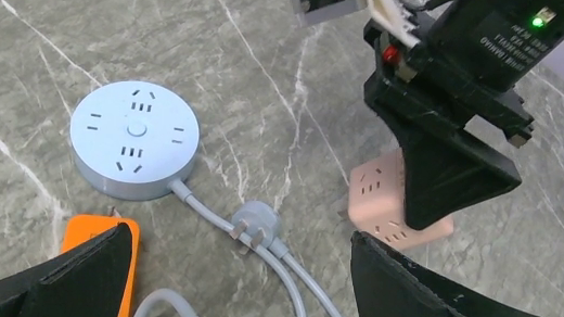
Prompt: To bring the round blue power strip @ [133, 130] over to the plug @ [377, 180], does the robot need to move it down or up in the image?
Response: down

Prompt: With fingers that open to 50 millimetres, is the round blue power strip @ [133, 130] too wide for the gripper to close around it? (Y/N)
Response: Y

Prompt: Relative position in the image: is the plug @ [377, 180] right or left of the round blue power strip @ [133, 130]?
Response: right

